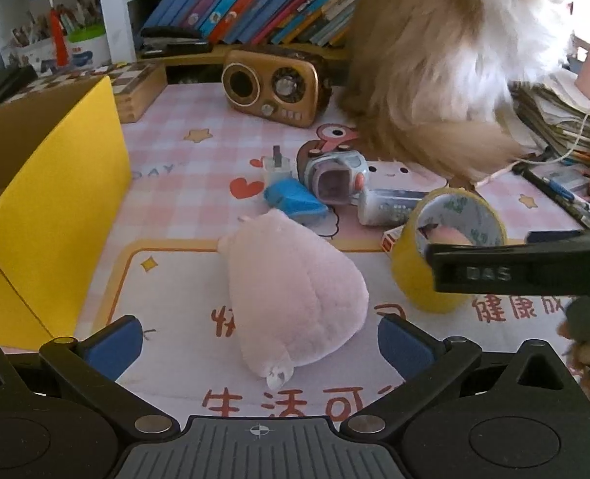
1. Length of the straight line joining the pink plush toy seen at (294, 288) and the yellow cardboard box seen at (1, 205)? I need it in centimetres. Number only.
16.2
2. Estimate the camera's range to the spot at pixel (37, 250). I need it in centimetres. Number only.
18.0
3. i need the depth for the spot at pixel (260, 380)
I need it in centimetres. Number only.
21.3
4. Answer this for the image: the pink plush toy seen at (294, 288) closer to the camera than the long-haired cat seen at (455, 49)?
Yes.
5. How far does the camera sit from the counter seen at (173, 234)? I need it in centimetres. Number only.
29.7
